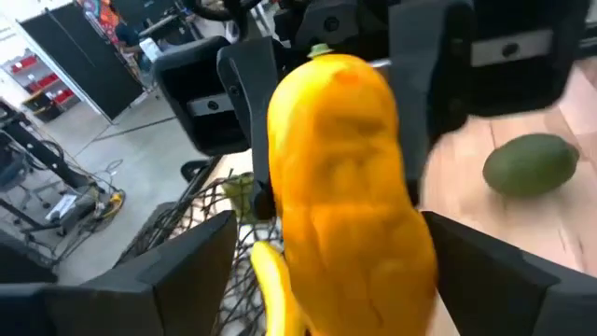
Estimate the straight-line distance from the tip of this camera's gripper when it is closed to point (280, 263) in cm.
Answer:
26.3

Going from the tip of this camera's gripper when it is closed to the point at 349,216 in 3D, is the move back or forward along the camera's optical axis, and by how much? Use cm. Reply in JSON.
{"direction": "back", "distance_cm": 3.5}

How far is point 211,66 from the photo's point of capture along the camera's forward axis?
149 mm

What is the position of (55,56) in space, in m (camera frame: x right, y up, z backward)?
(-3.296, 1.533, -4.012)

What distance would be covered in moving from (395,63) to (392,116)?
0.034m

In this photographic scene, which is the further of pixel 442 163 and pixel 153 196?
pixel 153 196

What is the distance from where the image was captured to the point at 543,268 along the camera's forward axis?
0.214 feet

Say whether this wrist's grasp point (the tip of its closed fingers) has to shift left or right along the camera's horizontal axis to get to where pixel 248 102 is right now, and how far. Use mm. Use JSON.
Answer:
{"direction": "left", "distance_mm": 31}

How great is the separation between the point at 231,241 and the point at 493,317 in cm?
7.6

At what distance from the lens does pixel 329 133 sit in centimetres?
7.7

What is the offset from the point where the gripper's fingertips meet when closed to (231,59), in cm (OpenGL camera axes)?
(-4.0, 6.7, -1.9)

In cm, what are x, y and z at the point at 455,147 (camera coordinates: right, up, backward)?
(22.2, 3.4, -43.2)

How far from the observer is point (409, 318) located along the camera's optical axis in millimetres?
81

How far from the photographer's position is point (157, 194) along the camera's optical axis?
2.623 meters

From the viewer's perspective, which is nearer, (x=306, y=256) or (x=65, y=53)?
(x=306, y=256)

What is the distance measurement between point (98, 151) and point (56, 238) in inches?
70.40

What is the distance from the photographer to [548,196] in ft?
1.061

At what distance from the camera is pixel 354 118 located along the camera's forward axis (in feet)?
0.256

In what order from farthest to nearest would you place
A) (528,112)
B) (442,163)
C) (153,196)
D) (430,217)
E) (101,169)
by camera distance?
(101,169) > (153,196) > (442,163) > (528,112) > (430,217)

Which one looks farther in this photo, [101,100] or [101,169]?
[101,100]

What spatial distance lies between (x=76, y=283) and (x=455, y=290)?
2776 mm

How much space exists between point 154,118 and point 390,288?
462.1 cm

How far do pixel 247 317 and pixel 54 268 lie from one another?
2.882 meters

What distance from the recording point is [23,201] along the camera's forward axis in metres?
2.929

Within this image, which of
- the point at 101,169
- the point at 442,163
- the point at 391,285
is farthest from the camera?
the point at 101,169

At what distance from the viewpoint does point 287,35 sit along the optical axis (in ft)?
0.484

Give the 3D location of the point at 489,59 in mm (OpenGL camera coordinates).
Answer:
(81, 48, -128)
